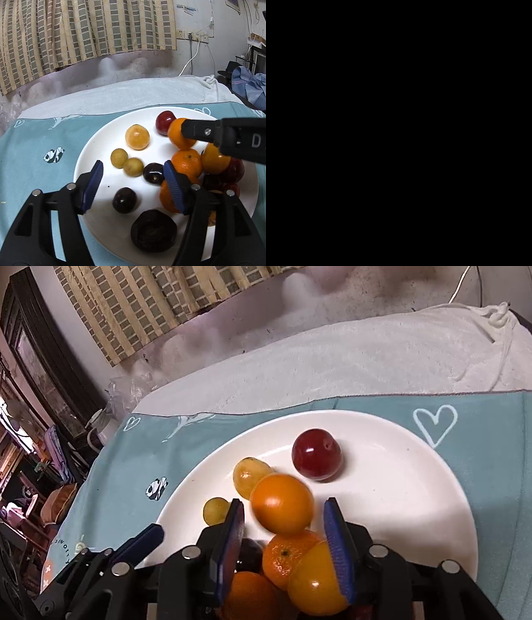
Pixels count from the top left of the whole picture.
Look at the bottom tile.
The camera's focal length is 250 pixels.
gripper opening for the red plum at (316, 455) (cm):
4
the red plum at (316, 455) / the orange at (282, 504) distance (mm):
64
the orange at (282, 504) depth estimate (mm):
134
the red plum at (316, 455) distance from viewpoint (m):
0.19
